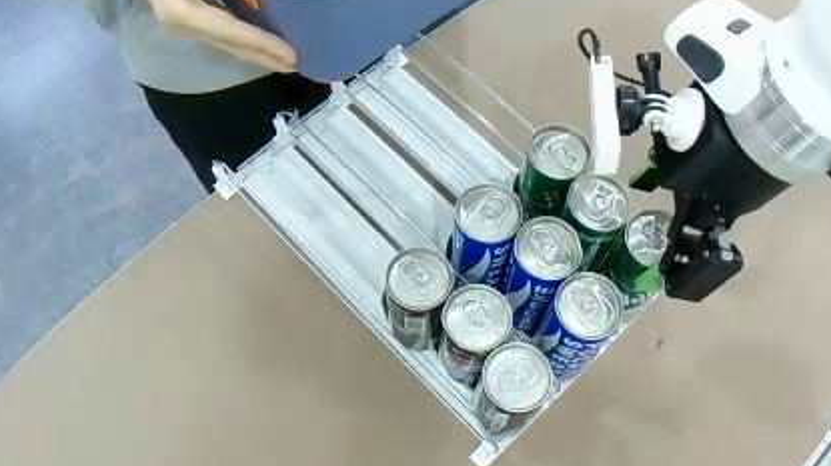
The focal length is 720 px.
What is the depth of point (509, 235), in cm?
53.3
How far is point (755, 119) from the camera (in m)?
0.367
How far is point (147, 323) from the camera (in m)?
0.649
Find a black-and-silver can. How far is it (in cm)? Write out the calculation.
Location: (421, 277)
Edges: (386, 290), (442, 305)
Size in the image = √((442 - 386)² + (305 - 290)²) = 58 px
Actual size ≈ 4.3 cm
Distance from the camera = focal length × actual size / size in the image = 720 × 4.3 / 58 = 53.4 cm
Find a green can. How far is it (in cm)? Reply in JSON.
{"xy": [633, 259], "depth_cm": 53.0}
